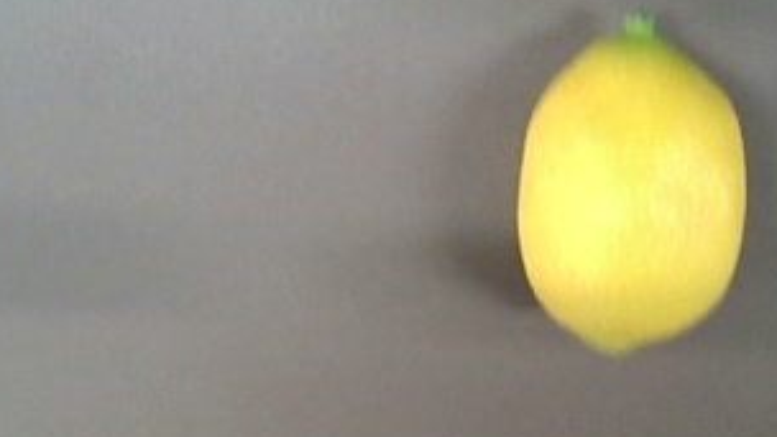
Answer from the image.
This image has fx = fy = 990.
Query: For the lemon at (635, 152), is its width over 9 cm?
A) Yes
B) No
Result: B) No
